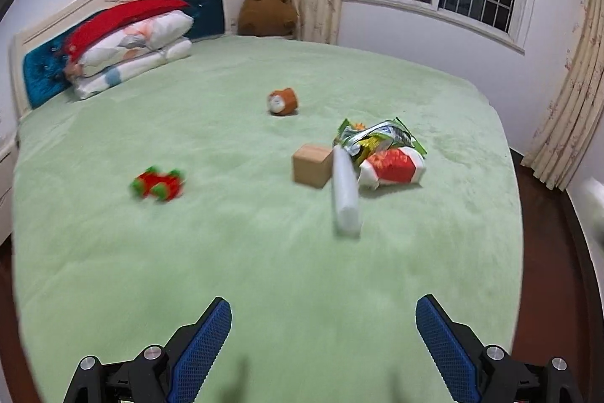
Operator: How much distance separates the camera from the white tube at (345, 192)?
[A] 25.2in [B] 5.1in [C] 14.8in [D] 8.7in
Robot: [D] 8.7in
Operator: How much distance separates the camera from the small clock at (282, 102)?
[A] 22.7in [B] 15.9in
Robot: [B] 15.9in
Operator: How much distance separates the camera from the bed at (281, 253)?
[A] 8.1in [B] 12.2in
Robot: [A] 8.1in
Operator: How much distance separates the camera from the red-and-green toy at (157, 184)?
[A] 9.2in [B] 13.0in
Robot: [A] 9.2in
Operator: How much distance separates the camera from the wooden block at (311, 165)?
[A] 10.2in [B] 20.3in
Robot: [A] 10.2in
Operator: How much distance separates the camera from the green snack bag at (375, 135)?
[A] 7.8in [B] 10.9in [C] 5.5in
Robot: [B] 10.9in
